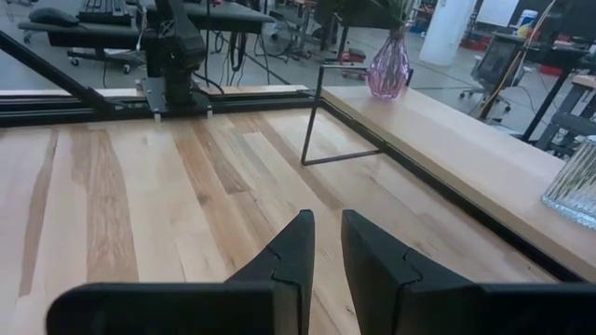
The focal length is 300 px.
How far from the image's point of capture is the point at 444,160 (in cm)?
32.8

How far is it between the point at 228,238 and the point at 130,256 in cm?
11.0

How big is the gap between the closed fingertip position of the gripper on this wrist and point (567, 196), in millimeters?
282

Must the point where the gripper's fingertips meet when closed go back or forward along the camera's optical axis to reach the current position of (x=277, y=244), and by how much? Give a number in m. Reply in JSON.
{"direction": "back", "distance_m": 0.032}

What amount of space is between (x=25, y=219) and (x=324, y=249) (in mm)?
364

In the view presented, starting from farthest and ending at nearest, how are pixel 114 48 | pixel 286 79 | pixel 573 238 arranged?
pixel 286 79 > pixel 114 48 > pixel 573 238

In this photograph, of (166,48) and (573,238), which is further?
(166,48)

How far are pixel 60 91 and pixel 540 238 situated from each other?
2.742 feet

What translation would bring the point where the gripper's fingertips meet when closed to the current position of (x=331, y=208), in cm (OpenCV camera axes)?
(4.0, 4.4, 35.6)

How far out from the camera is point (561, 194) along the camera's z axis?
0.273 metres

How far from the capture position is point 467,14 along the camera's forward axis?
4468 millimetres

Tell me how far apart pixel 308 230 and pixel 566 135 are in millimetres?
3431

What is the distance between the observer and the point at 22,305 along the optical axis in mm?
274

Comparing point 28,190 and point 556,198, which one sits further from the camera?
point 28,190

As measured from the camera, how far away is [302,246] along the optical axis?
0.075 m

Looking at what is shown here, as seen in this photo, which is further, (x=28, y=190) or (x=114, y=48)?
(x=114, y=48)

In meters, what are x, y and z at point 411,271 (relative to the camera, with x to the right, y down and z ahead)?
(0.023, 0.021, 0.063)

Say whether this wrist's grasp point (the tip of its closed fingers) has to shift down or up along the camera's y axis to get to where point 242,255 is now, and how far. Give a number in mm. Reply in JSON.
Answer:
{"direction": "down", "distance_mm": 86}

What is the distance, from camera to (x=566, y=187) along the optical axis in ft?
0.883

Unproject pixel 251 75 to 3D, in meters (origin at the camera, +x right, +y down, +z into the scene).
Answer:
(-0.560, -1.107, 3.605)

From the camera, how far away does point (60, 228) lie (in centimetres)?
35.3

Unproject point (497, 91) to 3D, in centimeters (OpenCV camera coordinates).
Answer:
(214.5, -82.9, 322.6)

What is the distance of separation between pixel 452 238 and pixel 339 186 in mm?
190

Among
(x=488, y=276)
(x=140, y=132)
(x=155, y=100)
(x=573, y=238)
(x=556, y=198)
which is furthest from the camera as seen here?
(x=155, y=100)

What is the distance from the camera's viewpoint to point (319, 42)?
4.982 metres

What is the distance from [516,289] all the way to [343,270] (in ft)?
1.153

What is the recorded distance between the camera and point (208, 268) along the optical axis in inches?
13.35
